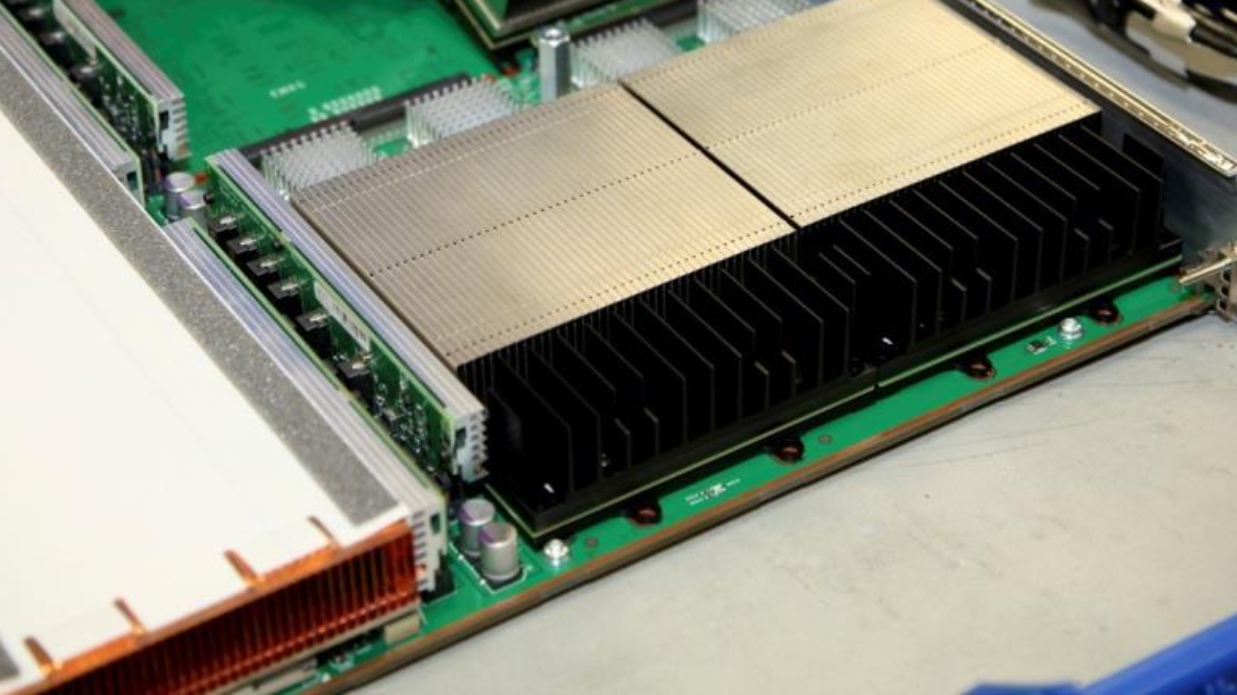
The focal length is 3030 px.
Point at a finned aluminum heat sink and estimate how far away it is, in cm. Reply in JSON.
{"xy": [534, 219], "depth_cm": 97.8}
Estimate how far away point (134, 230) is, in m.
0.954
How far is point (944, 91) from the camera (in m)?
1.036
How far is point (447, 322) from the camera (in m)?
0.941
